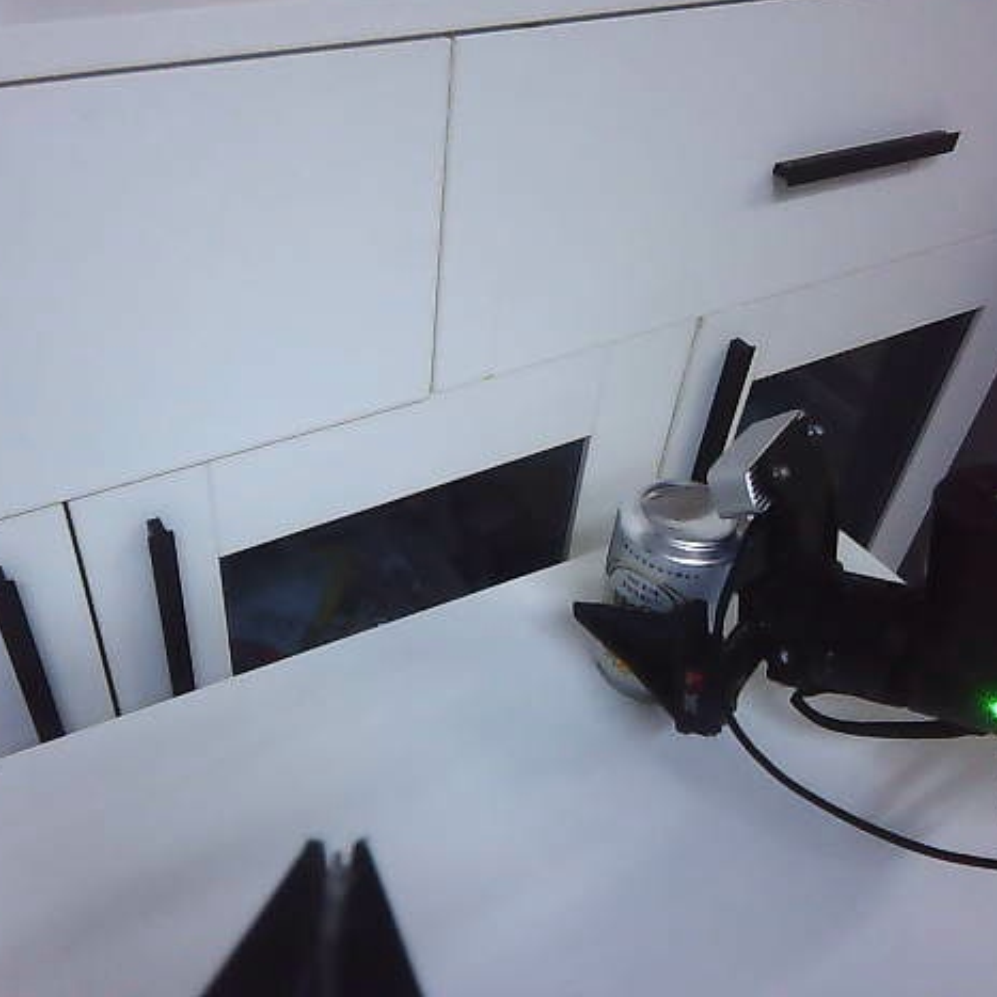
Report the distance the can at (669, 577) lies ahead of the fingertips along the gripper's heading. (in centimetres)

32.5cm

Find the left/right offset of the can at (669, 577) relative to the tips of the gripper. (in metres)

0.122m right

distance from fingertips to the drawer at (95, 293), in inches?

14.1in

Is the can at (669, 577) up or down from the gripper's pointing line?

down

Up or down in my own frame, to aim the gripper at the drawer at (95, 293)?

down

